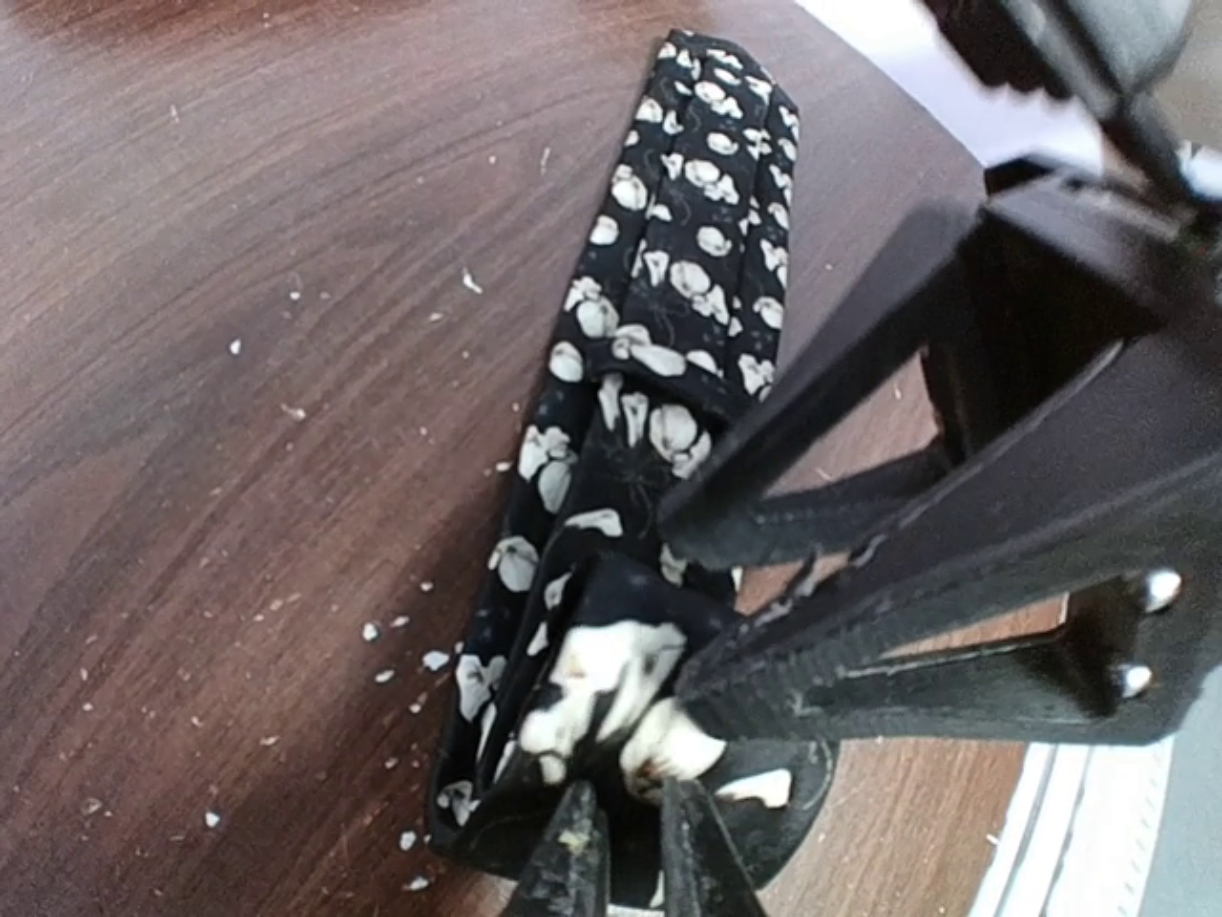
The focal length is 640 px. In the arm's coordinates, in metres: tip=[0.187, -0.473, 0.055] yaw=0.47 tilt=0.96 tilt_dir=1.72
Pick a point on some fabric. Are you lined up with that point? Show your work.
Fabric: at (592, 616)
Where the gripper would land if it went straight down: (635, 804)
Error right in the picture ≈ -0.008 m
Error up in the picture ≈ 0.031 m
Picture right, in the arm's axes = (cos(yaw), sin(yaw)) = (cos(0.47), sin(0.47)) = (0.892, 0.453)
Picture up, in the arm's axes = (-sin(yaw), cos(yaw)) = (-0.453, 0.892)
Move = error right * picture right + error up * picture up = -0.008 * (0.892, 0.453) + 0.031 * (-0.453, 0.892) = (-0.021, 0.024) m
Goal = tip + move = (0.187, -0.473) + (-0.021, 0.024) = (0.166, -0.449) m
Distance to move = sqrt((-0.021)^2 + 0.024^2) = 0.032 m
Lined up (within 0.02 m)? 0.032 >= 0.02, so no
